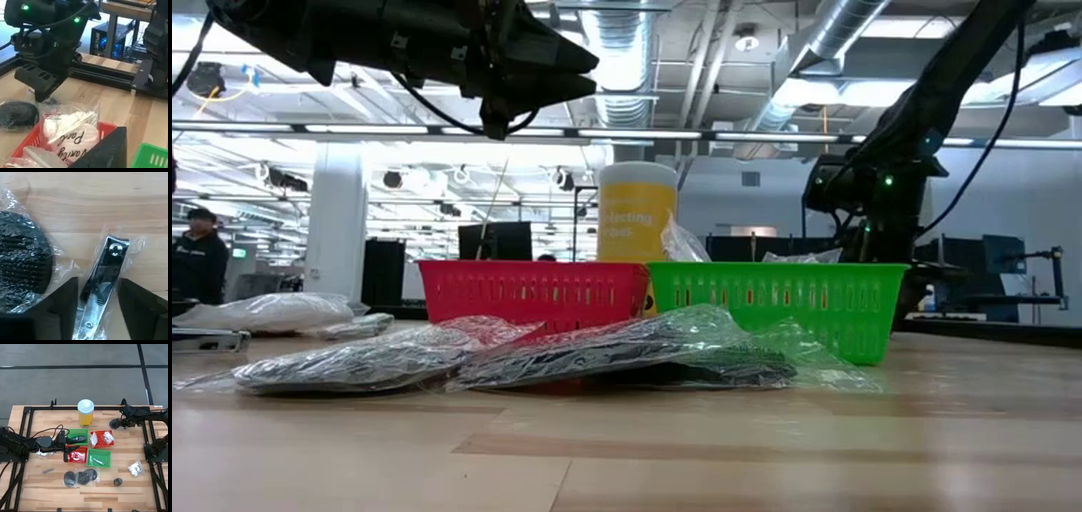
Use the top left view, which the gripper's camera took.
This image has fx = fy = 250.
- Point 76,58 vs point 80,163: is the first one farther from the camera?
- Yes
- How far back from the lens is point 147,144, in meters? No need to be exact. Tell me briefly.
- Estimated at 0.34 m.
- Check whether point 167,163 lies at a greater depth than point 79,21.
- No
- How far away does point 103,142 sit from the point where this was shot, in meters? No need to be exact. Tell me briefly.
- Estimated at 0.09 m.
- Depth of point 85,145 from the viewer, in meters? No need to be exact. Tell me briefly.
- Somewhere near 0.36 m.
